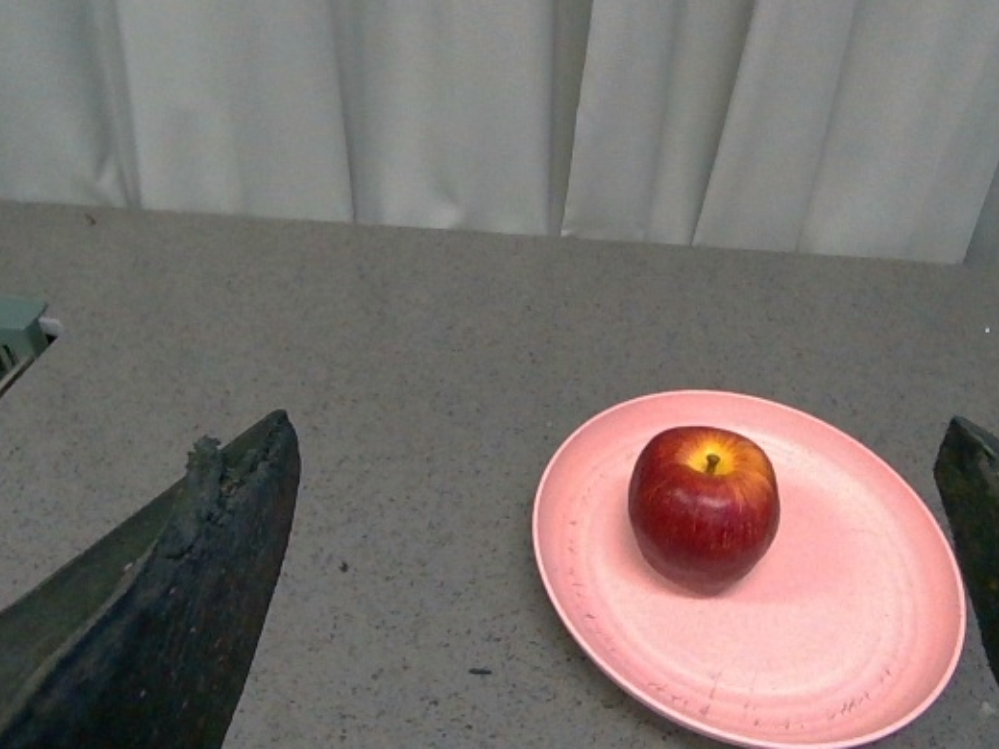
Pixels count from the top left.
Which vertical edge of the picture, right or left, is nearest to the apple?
right

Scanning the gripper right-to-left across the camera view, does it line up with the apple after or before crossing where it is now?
before

